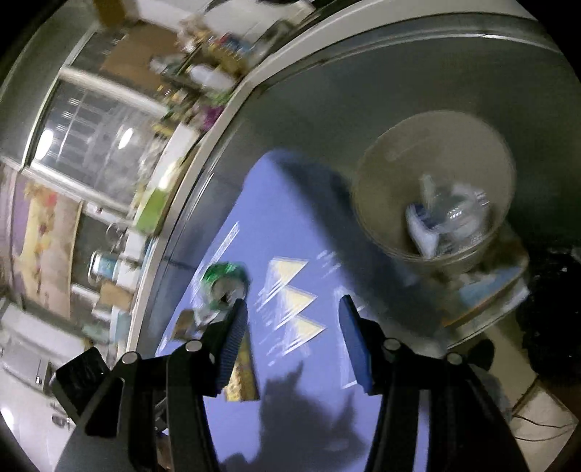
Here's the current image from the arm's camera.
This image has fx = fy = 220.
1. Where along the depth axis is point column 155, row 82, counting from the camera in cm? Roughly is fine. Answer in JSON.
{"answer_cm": 84}
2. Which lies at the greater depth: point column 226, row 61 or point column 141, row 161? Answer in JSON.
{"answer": "point column 141, row 161"}
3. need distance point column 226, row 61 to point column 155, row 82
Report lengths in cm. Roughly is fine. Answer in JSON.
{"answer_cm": 51}
